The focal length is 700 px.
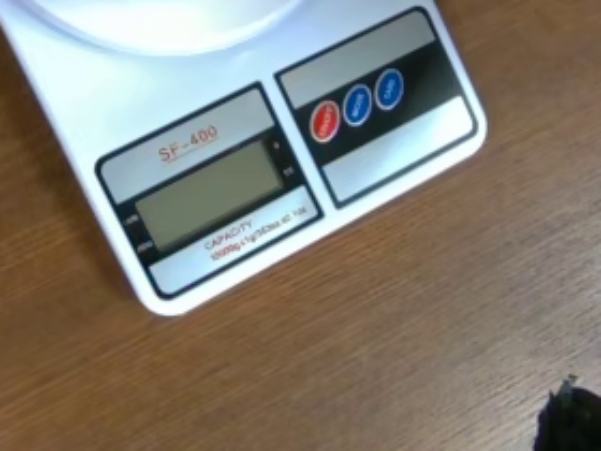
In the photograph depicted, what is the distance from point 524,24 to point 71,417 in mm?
246

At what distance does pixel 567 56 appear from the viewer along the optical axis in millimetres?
313

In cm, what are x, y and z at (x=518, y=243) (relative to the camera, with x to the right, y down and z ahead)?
(8.9, 0.7, 30.1)

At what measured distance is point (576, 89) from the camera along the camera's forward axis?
1.028 feet

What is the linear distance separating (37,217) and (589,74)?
241mm

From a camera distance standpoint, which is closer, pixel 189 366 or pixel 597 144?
pixel 189 366

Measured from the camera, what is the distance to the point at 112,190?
0.238m

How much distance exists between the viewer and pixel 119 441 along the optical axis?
0.832 feet

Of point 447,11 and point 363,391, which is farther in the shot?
point 447,11

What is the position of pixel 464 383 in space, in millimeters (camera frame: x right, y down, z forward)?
(64, 62, 291)

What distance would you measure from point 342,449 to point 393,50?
154mm

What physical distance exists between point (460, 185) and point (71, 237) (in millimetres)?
158

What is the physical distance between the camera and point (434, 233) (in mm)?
291

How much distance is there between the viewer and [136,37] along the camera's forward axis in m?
0.231

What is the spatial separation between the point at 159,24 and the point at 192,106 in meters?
0.031

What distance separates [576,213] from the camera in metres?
0.309

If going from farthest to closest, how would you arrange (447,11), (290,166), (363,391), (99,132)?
(447,11) > (363,391) > (290,166) > (99,132)

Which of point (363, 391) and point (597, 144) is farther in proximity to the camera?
point (597, 144)

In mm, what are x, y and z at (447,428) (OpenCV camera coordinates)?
(57, 79, 287)

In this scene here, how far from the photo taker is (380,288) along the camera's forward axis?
0.284 meters

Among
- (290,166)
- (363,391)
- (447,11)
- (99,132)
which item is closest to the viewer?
(99,132)

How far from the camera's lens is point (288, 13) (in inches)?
9.97
